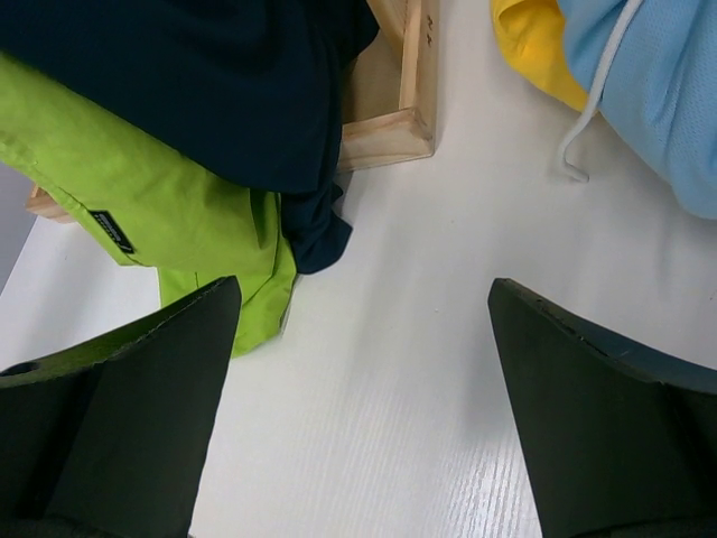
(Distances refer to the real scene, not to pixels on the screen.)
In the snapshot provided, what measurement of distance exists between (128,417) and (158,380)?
1.3 cm

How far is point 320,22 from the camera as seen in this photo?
1.227 feet

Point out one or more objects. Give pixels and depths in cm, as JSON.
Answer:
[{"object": "light blue shorts", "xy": [661, 90], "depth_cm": 20.7}, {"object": "bench", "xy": [426, 336], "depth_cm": 35.7}]

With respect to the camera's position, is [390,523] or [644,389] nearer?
[644,389]

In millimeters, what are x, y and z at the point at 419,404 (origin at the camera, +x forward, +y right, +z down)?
(344, 42, 103)

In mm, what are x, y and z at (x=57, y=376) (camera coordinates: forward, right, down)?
(70, -50, 17)

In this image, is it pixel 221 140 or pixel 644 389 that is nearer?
pixel 644 389

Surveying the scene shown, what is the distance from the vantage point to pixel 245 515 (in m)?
0.372

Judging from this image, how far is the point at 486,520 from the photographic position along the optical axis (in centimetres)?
29.7

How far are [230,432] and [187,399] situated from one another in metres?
0.330

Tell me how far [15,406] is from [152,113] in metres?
0.213

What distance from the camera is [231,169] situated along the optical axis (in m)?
0.287

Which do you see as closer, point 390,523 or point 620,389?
point 620,389

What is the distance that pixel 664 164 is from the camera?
0.217 meters

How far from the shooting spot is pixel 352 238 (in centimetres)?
41.2

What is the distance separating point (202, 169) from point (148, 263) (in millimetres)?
84

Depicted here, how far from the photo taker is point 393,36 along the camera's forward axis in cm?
39.9

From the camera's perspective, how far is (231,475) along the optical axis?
0.392m
